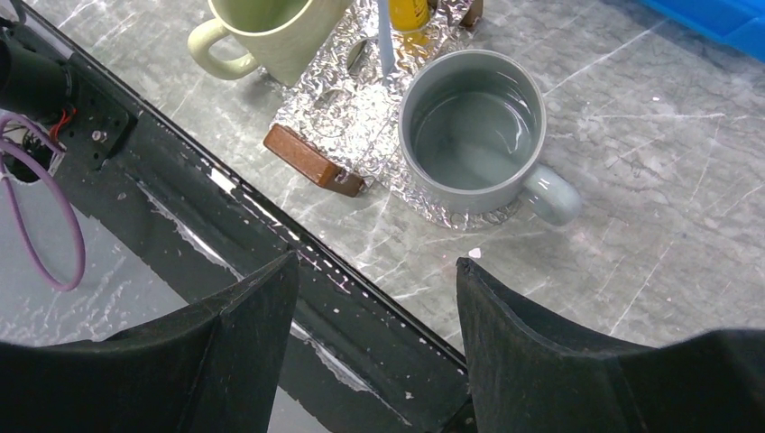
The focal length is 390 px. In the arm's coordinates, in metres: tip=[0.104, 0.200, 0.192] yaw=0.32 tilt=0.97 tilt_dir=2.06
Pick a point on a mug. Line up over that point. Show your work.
Mug: at (471, 113)
Going straight down, the gripper lands at: (437, 253)
Offset right in the picture: about 0.030 m
Offset up in the picture: about 0.111 m
Picture right, in the arm's axes = (cos(yaw), sin(yaw)) = (cos(0.32), sin(0.32)) = (0.949, 0.315)
Picture up, in the arm's axes = (-sin(yaw), cos(yaw)) = (-0.315, 0.949)
Move = offset right * picture right + offset up * picture up = 0.030 * (0.949, 0.315) + 0.111 * (-0.315, 0.949) = (-0.006, 0.115) m
Target = tip + move = (0.104, 0.200) + (-0.006, 0.115) = (0.098, 0.315) m
Distance to move = sqrt((-0.006)^2 + 0.115^2) = 0.115 m
Lined up to begin with (within 0.02 m)? 0.115 >= 0.02, so no
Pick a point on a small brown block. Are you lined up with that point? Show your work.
Small brown block: at (285, 143)
Going straight down, the gripper lands at: (437, 253)
Offset right in the picture: about -0.094 m
Offset up in the picture: about 0.078 m
Picture right, in the arm's axes = (cos(yaw), sin(yaw)) = (cos(0.32), sin(0.32)) = (0.949, 0.315)
Picture up, in the arm's axes = (-sin(yaw), cos(yaw)) = (-0.315, 0.949)
Move = offset right * picture right + offset up * picture up = -0.094 * (0.949, 0.315) + 0.078 * (-0.315, 0.949) = (-0.114, 0.044) m
Target = tip + move = (0.104, 0.200) + (-0.114, 0.044) = (-0.010, 0.244) m
Distance to move = sqrt((-0.114)^2 + 0.044^2) = 0.122 m
Lined up (within 0.02 m)? 0.122 >= 0.02, so no
